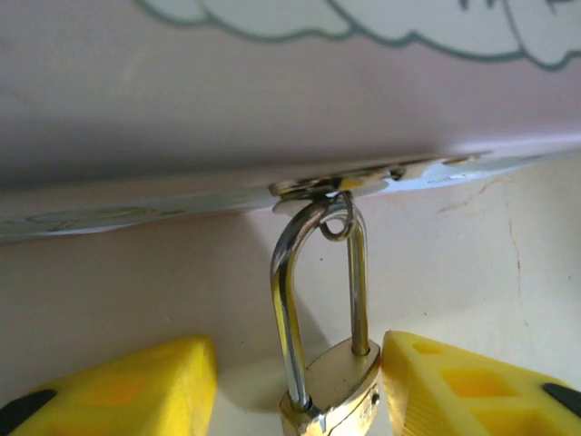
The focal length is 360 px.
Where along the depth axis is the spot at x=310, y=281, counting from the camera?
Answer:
10.7 cm
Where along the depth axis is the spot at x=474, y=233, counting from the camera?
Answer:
13.5 cm
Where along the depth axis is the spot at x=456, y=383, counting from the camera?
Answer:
7.1 cm
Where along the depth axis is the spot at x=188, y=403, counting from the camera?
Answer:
7.5 cm
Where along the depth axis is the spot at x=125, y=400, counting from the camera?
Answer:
6.3 cm
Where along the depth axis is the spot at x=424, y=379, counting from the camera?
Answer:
6.6 cm
